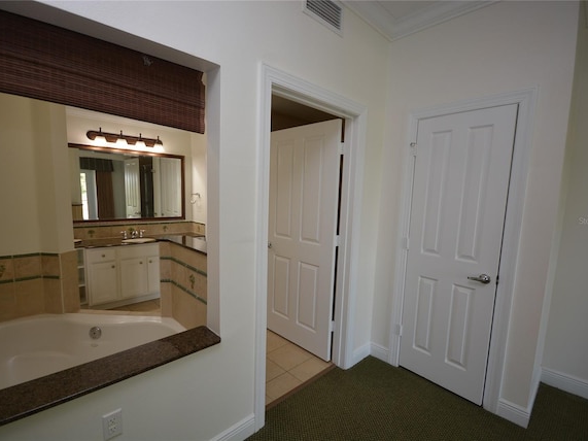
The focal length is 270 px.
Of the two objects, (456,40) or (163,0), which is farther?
(456,40)

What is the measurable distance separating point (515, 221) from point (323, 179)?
1.30 meters

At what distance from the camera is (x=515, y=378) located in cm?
177

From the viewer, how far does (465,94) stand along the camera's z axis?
1.88 metres

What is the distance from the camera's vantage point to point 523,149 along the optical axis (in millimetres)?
1681

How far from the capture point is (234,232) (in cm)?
139

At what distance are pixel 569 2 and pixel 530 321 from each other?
1839mm

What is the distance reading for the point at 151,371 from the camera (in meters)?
1.19

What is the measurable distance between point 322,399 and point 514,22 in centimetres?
277

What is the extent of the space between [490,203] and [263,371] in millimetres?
1812

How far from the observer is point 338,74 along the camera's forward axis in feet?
5.94

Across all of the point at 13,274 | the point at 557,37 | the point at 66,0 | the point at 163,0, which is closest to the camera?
the point at 66,0

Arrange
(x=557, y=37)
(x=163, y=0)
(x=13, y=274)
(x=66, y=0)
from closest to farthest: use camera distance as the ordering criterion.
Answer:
(x=66, y=0) < (x=163, y=0) < (x=557, y=37) < (x=13, y=274)

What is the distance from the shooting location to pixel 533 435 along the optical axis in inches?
67.4

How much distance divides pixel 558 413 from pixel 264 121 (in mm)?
2757

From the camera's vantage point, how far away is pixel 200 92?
53.6 inches

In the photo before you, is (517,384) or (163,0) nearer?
(163,0)

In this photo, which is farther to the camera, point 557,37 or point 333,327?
point 333,327

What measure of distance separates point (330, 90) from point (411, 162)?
34.7 inches

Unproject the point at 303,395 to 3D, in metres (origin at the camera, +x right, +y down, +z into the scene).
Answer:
(0.07, 1.28, 1.96)

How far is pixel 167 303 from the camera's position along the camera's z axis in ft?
6.74

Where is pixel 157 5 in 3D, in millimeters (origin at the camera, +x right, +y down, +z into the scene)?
(-549, -858, 1055)

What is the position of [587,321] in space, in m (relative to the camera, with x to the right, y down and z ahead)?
(2.14, 0.74, 2.02)
